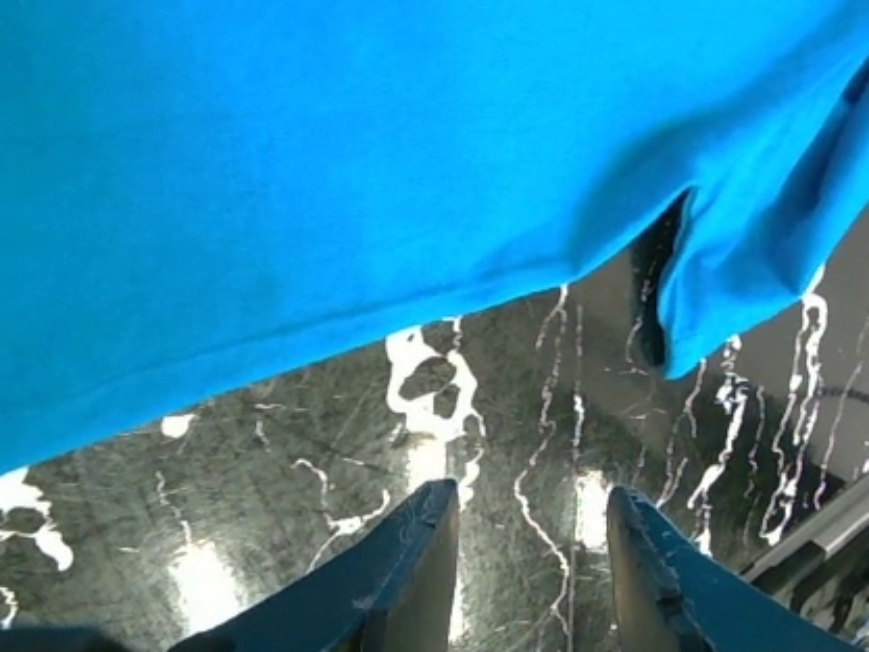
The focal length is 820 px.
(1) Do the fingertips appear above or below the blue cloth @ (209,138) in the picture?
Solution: Below
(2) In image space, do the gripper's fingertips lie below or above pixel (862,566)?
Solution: Above
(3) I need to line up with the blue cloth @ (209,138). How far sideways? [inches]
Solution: Left 2.3 in
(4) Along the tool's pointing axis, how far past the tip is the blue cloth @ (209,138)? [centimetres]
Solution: 4.5 cm
